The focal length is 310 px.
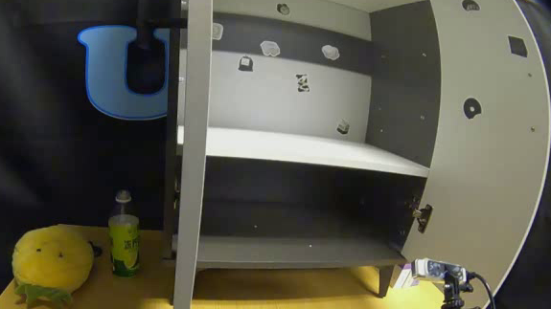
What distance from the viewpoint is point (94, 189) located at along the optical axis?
68.8cm

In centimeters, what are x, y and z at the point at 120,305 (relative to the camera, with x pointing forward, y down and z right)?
(42.6, 30.4, -26.1)

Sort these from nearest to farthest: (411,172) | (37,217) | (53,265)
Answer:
(53,265), (411,172), (37,217)

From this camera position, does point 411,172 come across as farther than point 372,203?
No

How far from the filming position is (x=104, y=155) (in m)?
0.686

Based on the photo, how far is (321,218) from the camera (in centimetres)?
71.3

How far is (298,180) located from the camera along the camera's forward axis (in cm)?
76.7

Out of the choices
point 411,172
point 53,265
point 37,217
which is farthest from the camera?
point 37,217

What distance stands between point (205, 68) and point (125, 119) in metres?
0.605

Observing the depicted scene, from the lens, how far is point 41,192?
630 millimetres

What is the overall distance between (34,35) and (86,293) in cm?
73.9

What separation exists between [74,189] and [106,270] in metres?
0.292

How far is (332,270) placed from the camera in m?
0.699

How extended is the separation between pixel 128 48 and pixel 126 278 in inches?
24.52

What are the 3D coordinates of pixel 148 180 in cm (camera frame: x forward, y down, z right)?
(73.6, 7.2, -32.6)

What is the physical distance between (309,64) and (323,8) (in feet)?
0.668

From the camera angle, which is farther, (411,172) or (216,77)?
(216,77)

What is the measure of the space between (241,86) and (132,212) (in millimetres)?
409

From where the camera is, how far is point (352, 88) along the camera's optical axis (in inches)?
31.54

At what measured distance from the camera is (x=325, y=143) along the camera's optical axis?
25.78 inches

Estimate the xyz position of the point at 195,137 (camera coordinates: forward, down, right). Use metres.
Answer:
(0.187, -0.013, -0.049)

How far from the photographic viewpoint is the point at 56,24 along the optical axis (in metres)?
0.584
